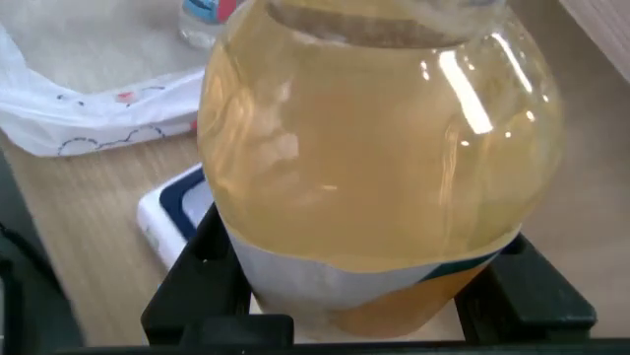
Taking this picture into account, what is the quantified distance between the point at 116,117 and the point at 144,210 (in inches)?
2.97

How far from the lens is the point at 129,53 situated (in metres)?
0.336

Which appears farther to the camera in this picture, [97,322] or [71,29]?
[71,29]

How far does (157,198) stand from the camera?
238 mm

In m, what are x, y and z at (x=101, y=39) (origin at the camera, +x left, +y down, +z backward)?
(0.223, -0.142, -0.330)

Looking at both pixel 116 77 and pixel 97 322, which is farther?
pixel 116 77

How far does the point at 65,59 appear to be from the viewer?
1.013ft

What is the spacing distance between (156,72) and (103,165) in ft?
0.387

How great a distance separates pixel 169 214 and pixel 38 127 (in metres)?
0.118

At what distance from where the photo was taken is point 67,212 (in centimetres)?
25.7

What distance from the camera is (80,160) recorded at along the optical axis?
27.7cm

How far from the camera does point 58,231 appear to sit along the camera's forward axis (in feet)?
0.819

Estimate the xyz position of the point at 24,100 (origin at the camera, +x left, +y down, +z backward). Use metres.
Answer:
(0.203, -0.053, -0.220)

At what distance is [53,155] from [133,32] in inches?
6.45

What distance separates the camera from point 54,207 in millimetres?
256

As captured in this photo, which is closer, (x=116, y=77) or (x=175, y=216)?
(x=175, y=216)

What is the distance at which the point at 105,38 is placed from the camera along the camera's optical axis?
332 millimetres

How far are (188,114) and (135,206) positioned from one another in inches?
3.70

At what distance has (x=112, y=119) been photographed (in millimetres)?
242

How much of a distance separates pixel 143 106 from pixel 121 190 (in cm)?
8.3

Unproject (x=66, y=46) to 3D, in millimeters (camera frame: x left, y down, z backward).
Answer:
(247, -128, -314)
